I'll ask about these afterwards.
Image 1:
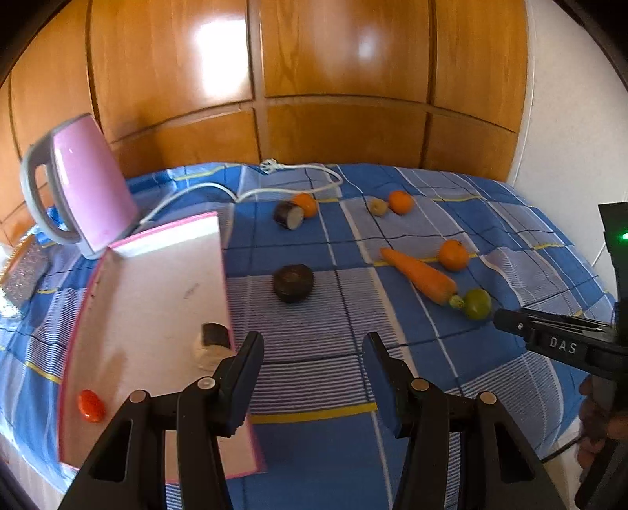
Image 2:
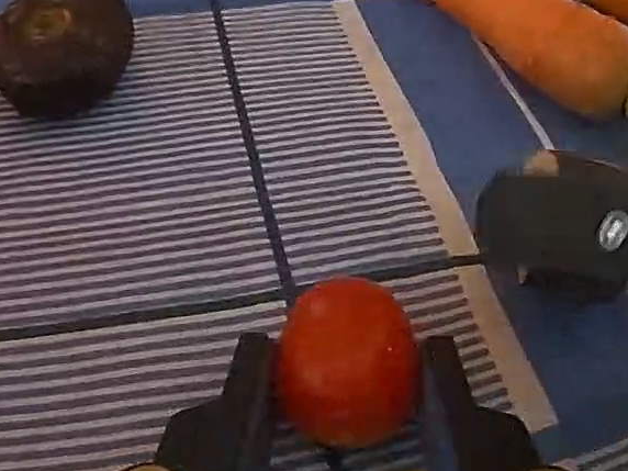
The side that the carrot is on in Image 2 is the right.
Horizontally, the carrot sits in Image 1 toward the right.
